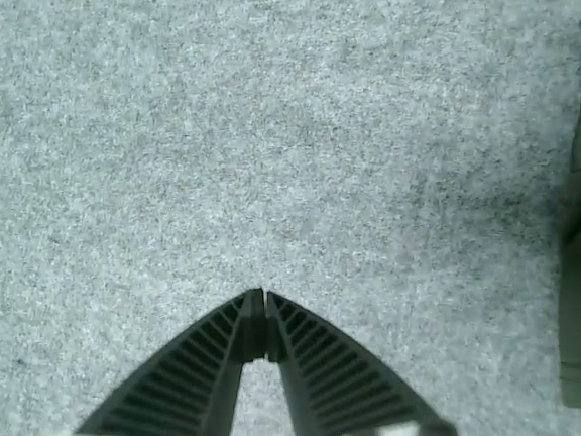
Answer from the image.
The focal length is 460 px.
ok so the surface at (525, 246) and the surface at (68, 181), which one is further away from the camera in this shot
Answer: surface at (68, 181)
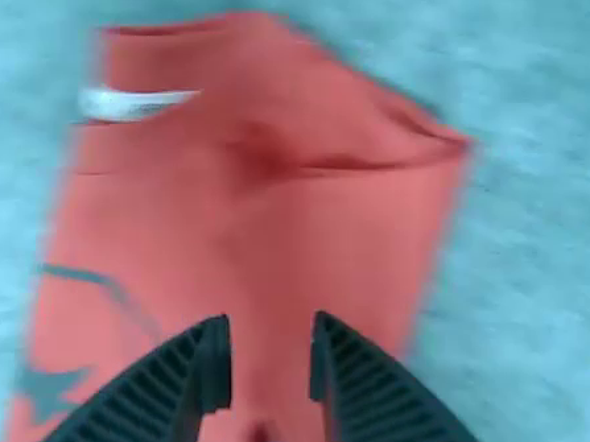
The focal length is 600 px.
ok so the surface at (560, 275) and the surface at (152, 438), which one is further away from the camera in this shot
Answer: surface at (560, 275)
